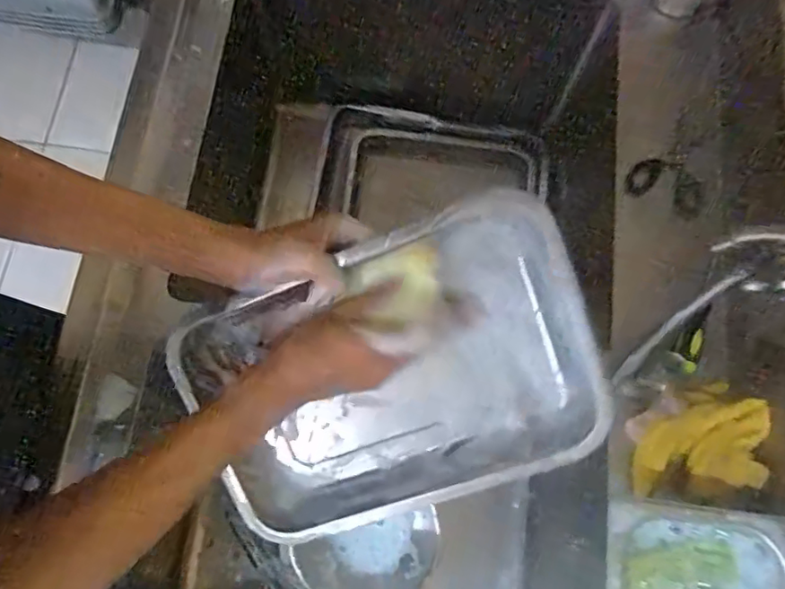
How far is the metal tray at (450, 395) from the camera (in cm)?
46.7
